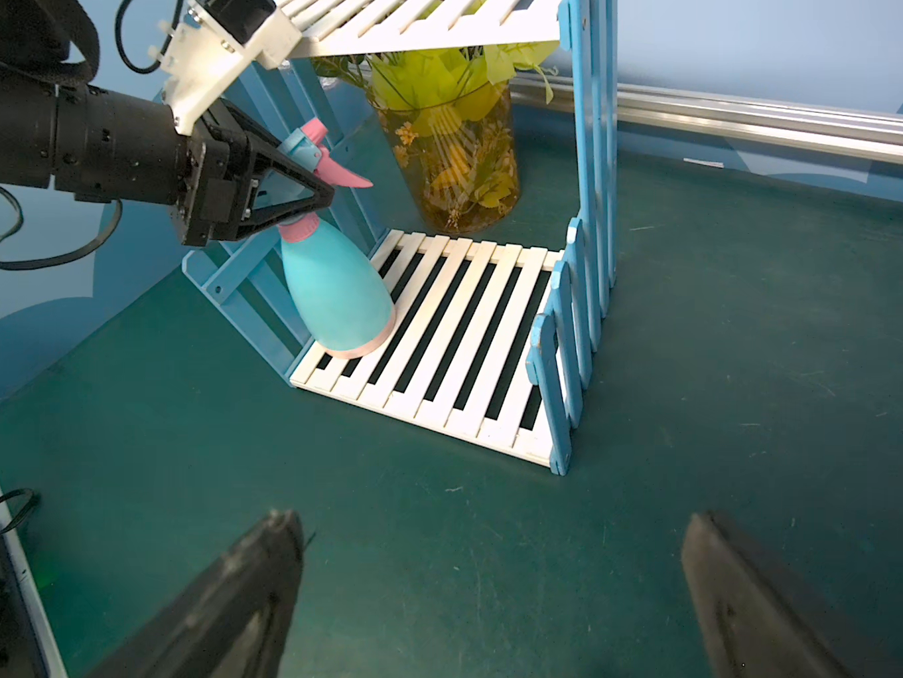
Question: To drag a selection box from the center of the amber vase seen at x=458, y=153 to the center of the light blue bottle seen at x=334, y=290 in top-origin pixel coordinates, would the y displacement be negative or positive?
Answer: positive

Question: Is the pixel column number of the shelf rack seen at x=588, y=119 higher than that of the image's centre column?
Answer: yes

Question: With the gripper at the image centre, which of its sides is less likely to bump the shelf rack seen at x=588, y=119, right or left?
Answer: left

